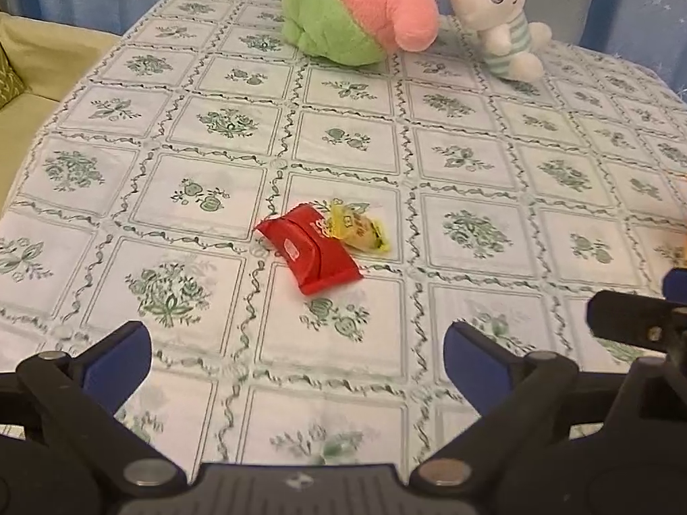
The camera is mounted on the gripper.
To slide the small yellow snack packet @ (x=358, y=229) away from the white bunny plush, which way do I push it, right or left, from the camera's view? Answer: Left
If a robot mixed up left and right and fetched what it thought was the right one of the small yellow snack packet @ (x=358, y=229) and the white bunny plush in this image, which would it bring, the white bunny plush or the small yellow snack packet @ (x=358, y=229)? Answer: The small yellow snack packet
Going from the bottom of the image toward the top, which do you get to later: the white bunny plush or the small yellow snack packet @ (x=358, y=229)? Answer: The white bunny plush
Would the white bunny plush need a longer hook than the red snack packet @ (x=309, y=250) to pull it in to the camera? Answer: Yes
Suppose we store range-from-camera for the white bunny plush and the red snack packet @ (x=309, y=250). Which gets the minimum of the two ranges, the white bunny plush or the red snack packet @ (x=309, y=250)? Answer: The red snack packet
